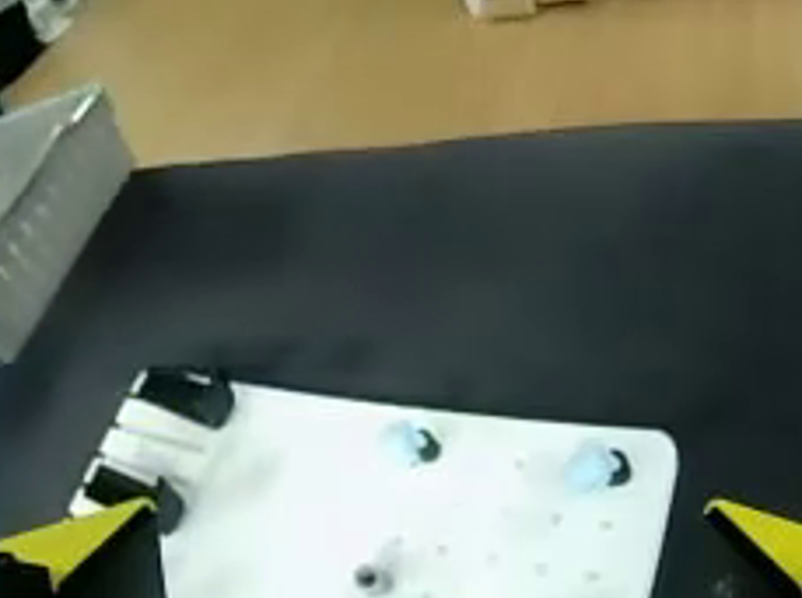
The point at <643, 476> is 0 cm above the tabletop.
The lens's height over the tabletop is 26 cm.
